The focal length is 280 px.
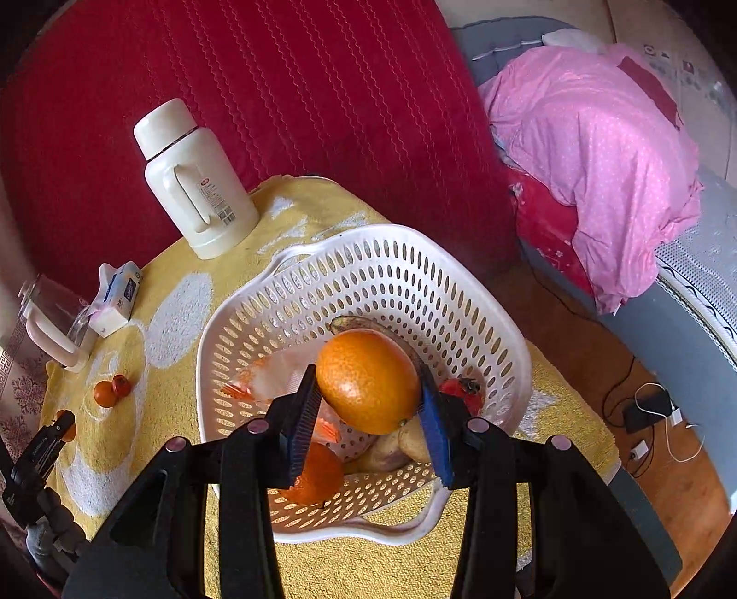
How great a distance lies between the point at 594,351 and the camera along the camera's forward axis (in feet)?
2.45

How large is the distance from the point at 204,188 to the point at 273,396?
0.31 meters

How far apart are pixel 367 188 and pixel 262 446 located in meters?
0.83

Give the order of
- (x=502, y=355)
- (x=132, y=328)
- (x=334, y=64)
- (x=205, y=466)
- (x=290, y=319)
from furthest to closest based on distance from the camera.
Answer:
1. (x=334, y=64)
2. (x=132, y=328)
3. (x=290, y=319)
4. (x=502, y=355)
5. (x=205, y=466)

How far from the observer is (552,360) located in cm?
80.5

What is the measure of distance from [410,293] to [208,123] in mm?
786

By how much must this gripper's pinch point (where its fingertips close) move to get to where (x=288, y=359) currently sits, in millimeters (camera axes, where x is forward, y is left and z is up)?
(28, 46, 4)

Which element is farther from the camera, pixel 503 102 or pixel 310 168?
pixel 503 102

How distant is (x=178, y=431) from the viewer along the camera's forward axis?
206mm

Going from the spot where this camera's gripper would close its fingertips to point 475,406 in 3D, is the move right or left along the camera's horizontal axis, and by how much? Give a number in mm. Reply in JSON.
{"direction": "right", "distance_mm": 57}

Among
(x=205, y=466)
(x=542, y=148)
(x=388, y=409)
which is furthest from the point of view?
(x=542, y=148)

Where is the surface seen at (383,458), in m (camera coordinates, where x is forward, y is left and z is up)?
(0.141, -0.010, -0.087)

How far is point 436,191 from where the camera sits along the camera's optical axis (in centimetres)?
86.9

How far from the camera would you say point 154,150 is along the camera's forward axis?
25.9 cm

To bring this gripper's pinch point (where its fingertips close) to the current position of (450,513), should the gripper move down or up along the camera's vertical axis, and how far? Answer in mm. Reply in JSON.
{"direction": "down", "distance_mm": 83}

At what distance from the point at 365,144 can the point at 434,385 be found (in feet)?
2.68

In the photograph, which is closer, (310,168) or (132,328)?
(132,328)

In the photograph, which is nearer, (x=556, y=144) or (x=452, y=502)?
(x=452, y=502)

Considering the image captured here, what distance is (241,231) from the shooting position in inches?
15.12

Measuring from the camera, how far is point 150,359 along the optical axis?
0.918 feet

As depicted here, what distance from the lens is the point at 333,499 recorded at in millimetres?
126

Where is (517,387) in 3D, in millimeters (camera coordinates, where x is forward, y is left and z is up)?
(103, -64, -36)

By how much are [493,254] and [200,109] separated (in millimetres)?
1159

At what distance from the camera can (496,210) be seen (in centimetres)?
97.3

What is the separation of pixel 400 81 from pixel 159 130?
741 millimetres

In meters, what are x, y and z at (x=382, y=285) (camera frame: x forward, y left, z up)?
(0.216, -0.013, 0.013)

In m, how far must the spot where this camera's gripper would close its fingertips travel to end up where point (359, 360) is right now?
0.03
